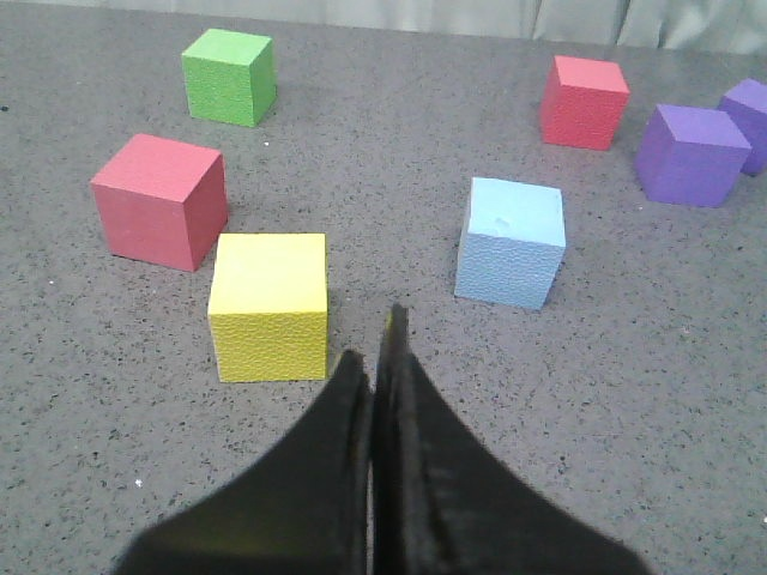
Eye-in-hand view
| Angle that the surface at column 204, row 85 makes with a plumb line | 1° |
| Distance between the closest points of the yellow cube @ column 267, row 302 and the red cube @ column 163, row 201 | 4.2 cm |
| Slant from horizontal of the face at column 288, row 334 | 89° |
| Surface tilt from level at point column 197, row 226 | 89° |
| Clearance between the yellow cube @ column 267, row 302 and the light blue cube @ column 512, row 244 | 8.6 cm |
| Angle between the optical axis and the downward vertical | 45° |
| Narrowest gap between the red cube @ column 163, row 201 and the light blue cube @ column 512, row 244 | 16.5 cm |
